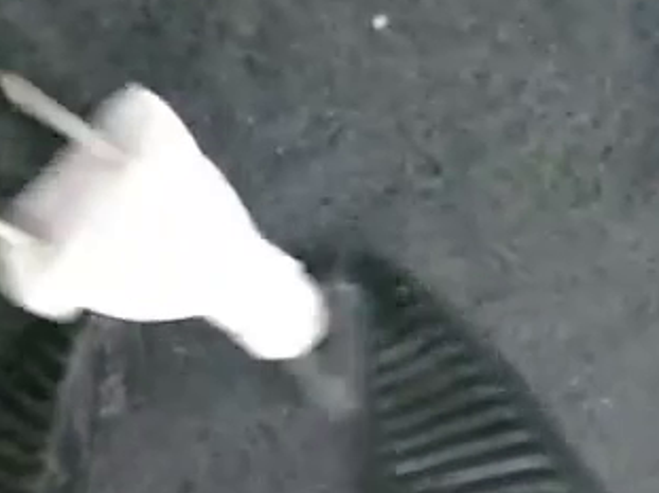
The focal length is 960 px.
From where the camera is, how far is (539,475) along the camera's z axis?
3.78 inches

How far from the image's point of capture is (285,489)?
0.483 feet

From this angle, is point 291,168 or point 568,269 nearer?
point 291,168

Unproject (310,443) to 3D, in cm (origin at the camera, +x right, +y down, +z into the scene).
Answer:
(-0.3, 2.8, 14.3)

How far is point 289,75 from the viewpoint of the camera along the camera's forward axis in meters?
0.103

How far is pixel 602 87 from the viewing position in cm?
11.8

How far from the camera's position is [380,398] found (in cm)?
10.1

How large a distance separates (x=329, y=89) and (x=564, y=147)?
33 mm

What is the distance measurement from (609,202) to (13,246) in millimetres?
76

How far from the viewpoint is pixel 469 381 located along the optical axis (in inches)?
4.18

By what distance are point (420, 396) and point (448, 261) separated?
0.030m

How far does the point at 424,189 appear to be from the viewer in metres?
0.119

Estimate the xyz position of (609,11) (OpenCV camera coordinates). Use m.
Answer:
(0.031, -0.027, 0.111)

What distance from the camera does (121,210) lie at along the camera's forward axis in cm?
10.0

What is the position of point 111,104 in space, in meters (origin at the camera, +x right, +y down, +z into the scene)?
(-0.023, -0.015, 0.098)

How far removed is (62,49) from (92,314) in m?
0.033

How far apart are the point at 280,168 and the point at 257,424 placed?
43 millimetres

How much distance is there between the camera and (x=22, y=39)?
0.090 metres

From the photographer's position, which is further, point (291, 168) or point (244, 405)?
point (244, 405)
